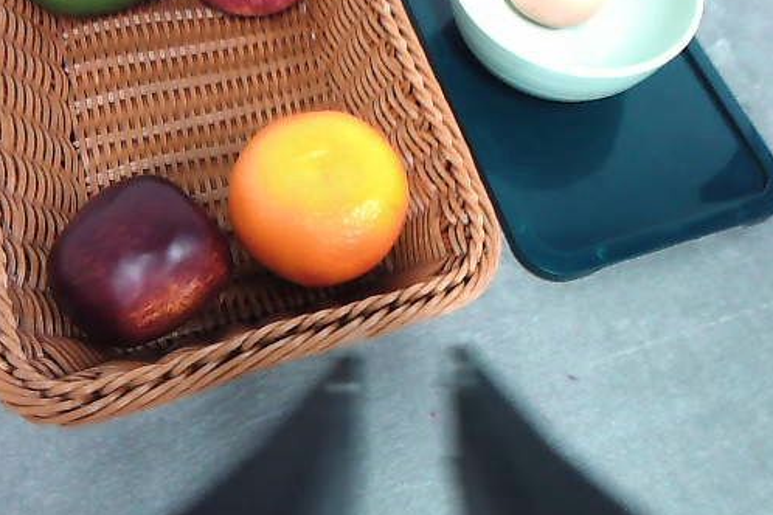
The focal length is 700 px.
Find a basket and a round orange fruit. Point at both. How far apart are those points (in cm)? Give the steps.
Basket: at (72, 106), depth ~ 34.8 cm
Round orange fruit: at (317, 183), depth ~ 27.9 cm
Offset in the image plane ~ 13.5 cm
Depth offset = 34.8 - 27.9 = 6.9 cm
Distance = sqrt(offset in the image plane**2 + depth offset**2) = sqrt(13.5**2 + 6.9**2) = 15.2 cm
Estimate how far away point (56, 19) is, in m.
0.37
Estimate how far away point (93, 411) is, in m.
0.24
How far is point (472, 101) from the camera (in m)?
0.39
